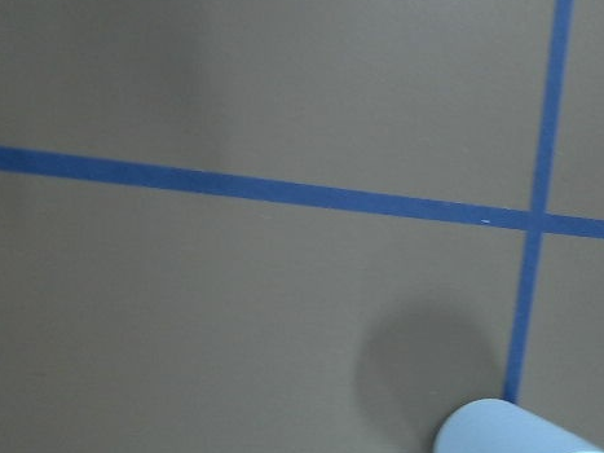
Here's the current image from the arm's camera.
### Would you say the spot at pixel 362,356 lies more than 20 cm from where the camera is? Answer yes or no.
Yes

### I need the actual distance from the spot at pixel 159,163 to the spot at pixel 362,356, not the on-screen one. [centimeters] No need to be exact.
13 cm

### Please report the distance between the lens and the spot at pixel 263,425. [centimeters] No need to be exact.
29 cm

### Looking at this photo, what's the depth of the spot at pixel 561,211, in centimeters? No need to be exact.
31 cm

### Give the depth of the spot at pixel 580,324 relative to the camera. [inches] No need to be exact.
12 in

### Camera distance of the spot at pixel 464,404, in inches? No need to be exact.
12 in

